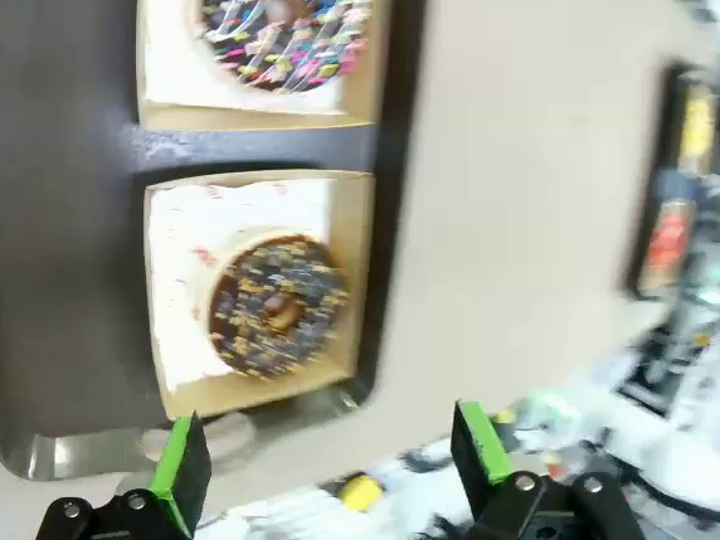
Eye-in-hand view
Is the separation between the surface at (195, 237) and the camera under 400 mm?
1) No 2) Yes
2

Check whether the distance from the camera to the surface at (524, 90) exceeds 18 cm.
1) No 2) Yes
2

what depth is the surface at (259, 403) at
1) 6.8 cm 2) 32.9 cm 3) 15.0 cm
2

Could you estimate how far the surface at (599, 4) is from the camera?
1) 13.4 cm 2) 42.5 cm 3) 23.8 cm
2

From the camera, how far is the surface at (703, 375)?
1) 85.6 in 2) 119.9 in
1

